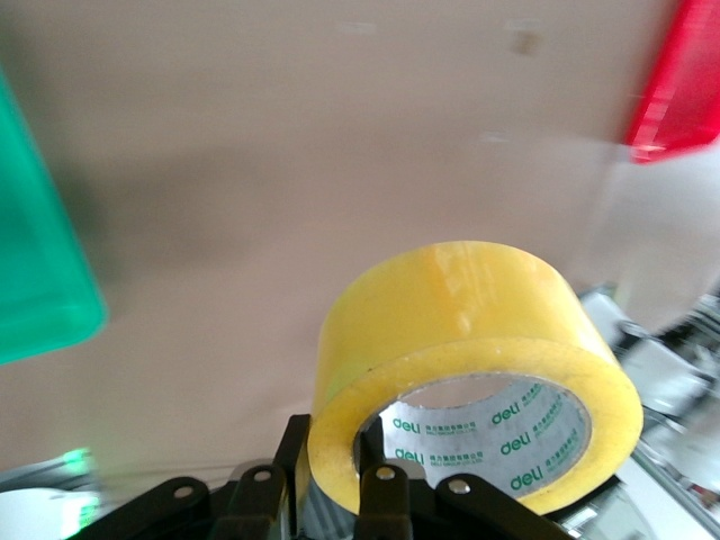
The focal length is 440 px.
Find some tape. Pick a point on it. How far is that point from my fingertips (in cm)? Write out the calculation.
Where the fingertips would meet: at (336, 439), depth ≈ 16.4 cm
Tape: at (464, 342), depth ≈ 11.1 cm
Forward = object depth − fingertip depth = 11.1 − 16.4 = -5.3 cm
Right of the fingertips ≈ 3.6 cm
Down from the fingertips ≈ -4.5 cm
Distance = √(forward² + right² + down²) = √((-5.3)² + 3.6² + (-4.5)²) = 7.8 cm
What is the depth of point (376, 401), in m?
0.12
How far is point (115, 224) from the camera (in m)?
0.42
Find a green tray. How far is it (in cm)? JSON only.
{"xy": [51, 300], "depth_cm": 42.6}
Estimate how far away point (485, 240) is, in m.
0.69
